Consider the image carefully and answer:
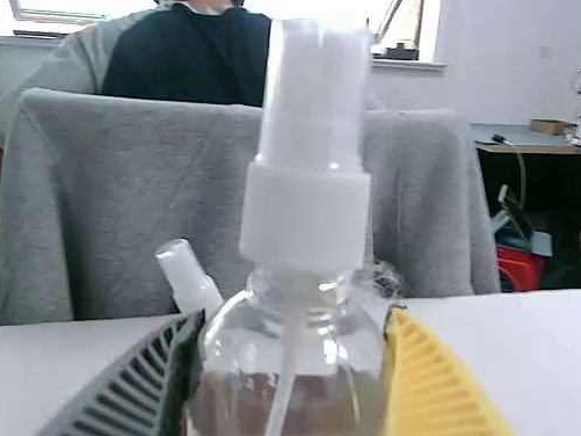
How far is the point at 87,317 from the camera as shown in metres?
0.515

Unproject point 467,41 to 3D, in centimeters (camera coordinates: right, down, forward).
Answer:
(86.8, -86.8, 262.7)

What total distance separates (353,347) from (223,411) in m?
0.029

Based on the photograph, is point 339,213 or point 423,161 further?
point 423,161

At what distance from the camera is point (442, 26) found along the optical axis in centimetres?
258.4

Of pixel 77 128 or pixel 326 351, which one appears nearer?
pixel 326 351

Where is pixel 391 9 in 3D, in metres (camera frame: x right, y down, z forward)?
(0.477, -0.987, 2.519)

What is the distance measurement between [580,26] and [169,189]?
2906mm

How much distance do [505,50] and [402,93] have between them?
1.793 feet

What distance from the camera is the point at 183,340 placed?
0.354ft

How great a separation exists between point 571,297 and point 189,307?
47.0cm

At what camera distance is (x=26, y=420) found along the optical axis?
0.350m

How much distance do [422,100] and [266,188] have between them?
2709mm

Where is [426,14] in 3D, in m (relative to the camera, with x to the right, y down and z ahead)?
(0.648, -0.976, 2.556)

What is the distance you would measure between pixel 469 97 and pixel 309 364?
279.9 centimetres

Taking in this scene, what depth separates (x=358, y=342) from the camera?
0.107 m

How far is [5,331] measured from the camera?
0.457 meters

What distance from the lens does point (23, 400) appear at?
1.214 feet

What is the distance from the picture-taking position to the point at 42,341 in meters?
0.445

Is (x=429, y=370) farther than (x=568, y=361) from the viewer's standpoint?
No

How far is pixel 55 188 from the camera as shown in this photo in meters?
0.468
